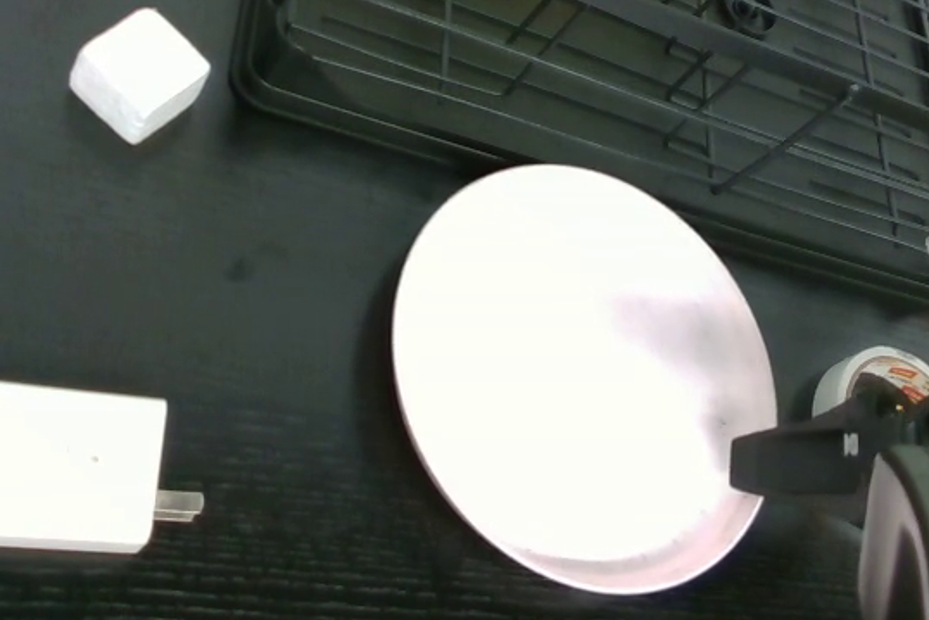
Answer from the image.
(1) How wide do my fingers need to spread to hold the white cube?
Solution: around 0.047 meters
(2) Is it the white block or the white cube that's closer to the camera?
Solution: the white block
